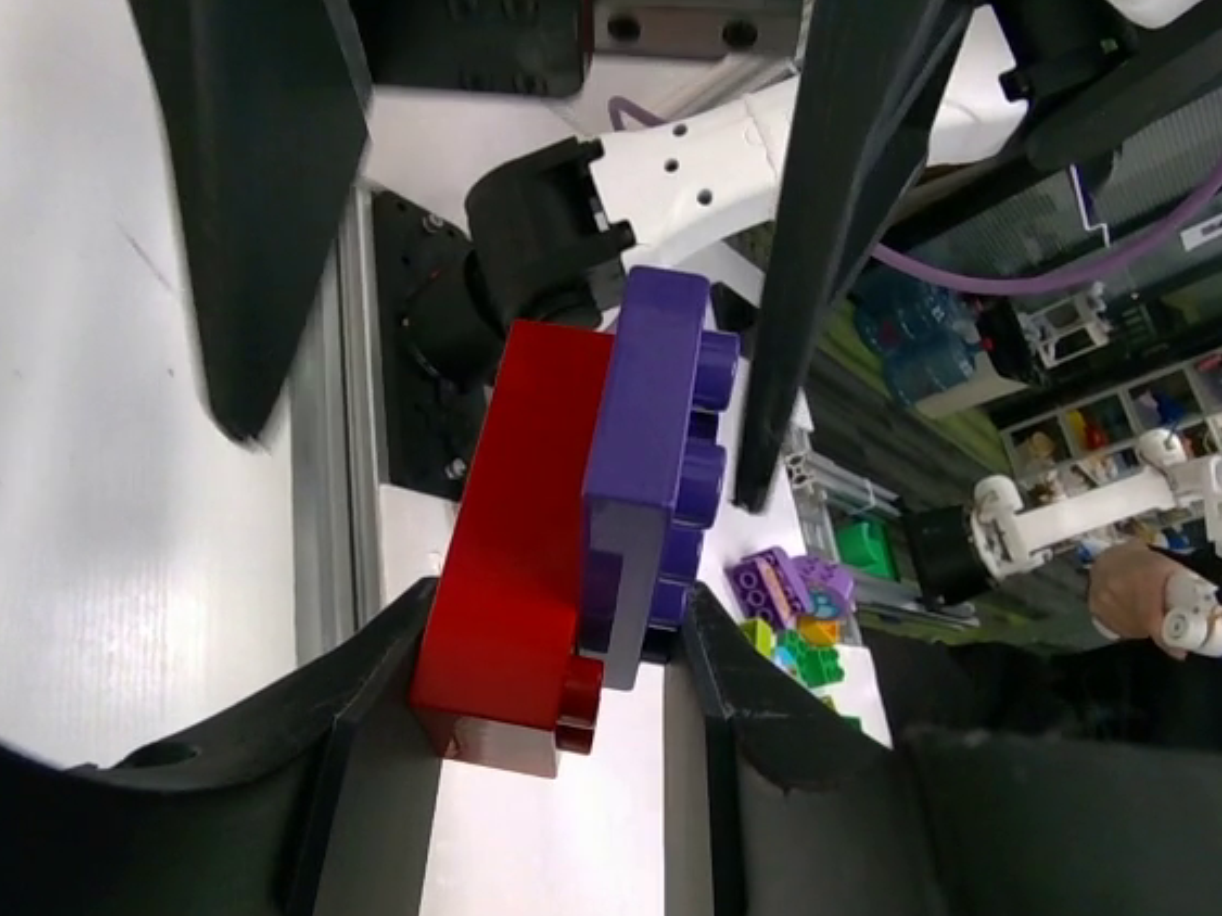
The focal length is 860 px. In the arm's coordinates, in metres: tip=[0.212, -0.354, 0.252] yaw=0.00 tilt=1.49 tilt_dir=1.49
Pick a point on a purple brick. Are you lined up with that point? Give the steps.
Purple brick: at (654, 472)
Spot straight below the gripper: (63, 815)
Error right in the picture ≈ -0.035 m (measured parallel to the ground, though from here the point appears right of the landing spot)
Error up in the picture ≈ -0.017 m (measured parallel to the ground, though from here the point appears above the landing spot)
Picture right, in the arm's axes = (cos(yaw), sin(yaw)) = (cos(0.00), sin(0.00)) = (1.000, 0.000)
Picture up, in the arm's axes = (-sin(yaw), cos(yaw)) = (0.000, 1.000)
Move = error right × picture right + error up × picture up = -0.035 × (1.000, 0.000) + (-0.017) × (0.000, 1.000) = (-0.035, -0.017) m
Target = tip + move = (0.212, -0.354) + (-0.035, -0.017) = (0.177, -0.371) m
Length of the move = √((-0.035)² + (-0.017)²) = 0.039 m
Lined up (within 0.02 m)? 0.039 ≥ 0.02, so no
